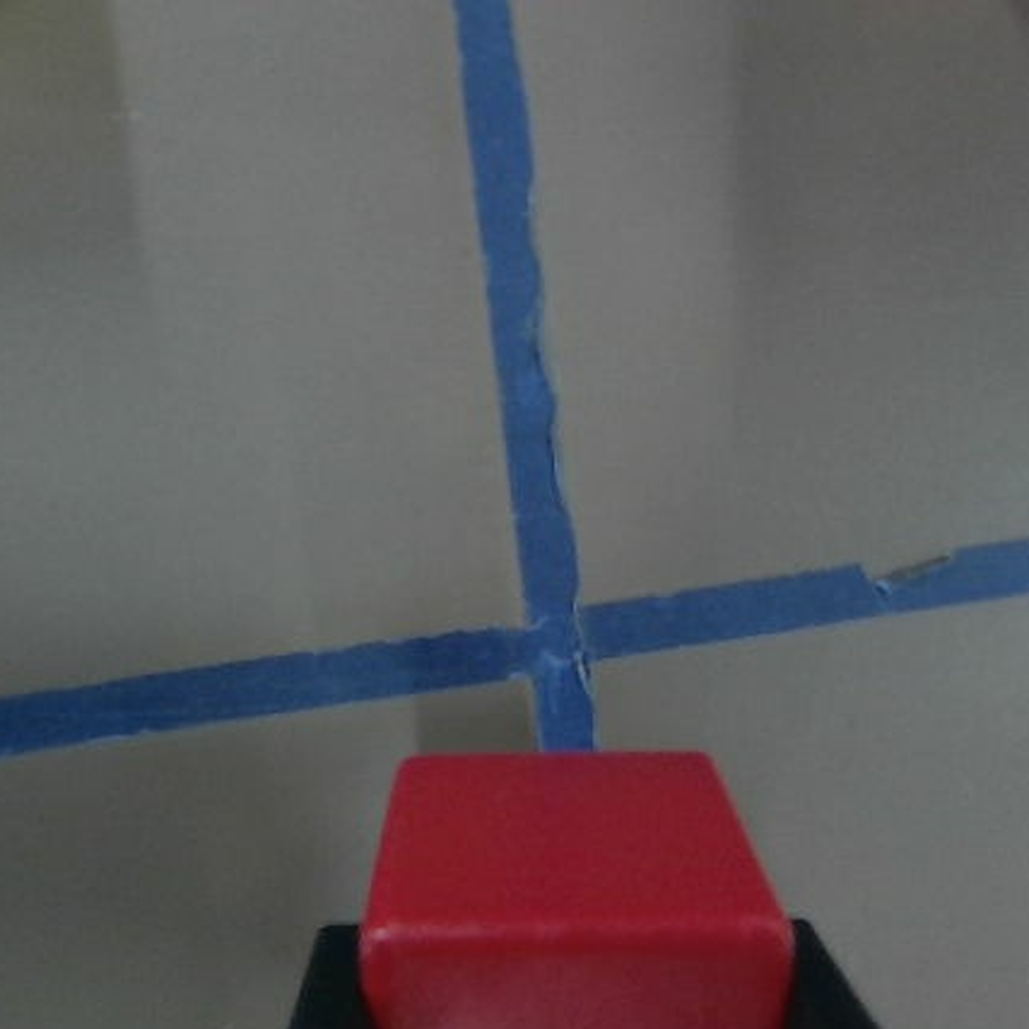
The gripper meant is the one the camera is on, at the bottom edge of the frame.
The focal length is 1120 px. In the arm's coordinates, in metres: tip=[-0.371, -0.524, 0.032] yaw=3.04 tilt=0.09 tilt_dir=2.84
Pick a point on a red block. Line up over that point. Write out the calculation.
Red block: at (577, 953)
Spot straight below the gripper: (560, 983)
Error right in the image ≈ -0.002 m
Error up in the image ≈ 0.016 m
Image right, in the arm's axes = (cos(yaw), sin(yaw)) = (cos(3.04), sin(3.04)) = (-0.995, 0.101)
Image up, in the arm's axes = (-sin(yaw), cos(yaw)) = (-0.101, -0.995)
Move = error right · image right + error up · image up = -0.002 · (-0.995, 0.101) + 0.016 · (-0.101, -0.995) = (0.000, -0.016) m
Goal = tip + move = (-0.371, -0.524) + (0.000, -0.016) = (-0.371, -0.540) m
Length of the move = √(0.000² + (-0.016)²) = 0.016 m
Lined up before the move (within 0.02 m)? 0.016 < 0.02, so yes
